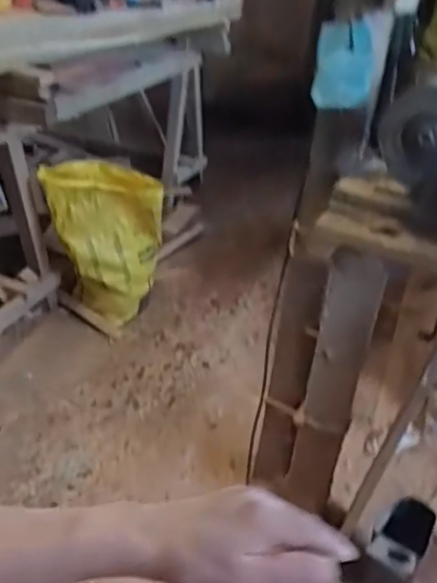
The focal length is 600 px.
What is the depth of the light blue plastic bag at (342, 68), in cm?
105.2
